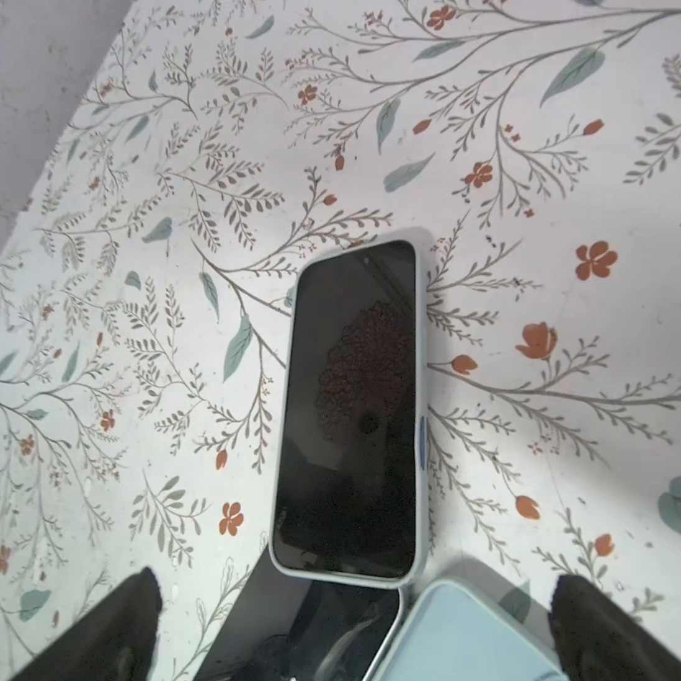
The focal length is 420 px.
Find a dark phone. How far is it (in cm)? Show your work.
Pixel: (344, 523)
Edge pixels: (342, 572), (356, 250)
Apparent span = √((356 - 342)² + (572 - 250)²) = 322 px
Real span ≈ 14.5 cm
Distance = focal length · real span / apparent span = 420 · 14.5 / 322 = 18.9 cm
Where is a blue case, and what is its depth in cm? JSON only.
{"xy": [459, 657], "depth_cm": 16.4}
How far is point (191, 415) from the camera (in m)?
0.26
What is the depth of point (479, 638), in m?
0.16
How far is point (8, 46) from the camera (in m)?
0.42
